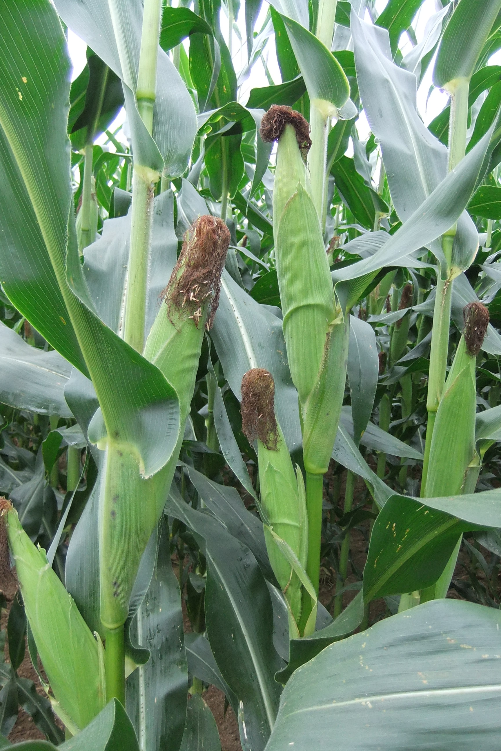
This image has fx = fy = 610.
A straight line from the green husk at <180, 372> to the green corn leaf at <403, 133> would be 35.7 cm long.
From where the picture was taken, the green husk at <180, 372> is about 41.4 cm away.
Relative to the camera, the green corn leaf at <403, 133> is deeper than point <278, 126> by 12.0 cm.
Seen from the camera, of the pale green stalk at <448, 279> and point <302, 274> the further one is the pale green stalk at <448, 279>.
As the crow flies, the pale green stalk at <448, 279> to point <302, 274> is 16.5 cm.
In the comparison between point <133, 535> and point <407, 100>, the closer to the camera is point <133, 535>.
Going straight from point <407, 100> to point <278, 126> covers 20.9 cm.
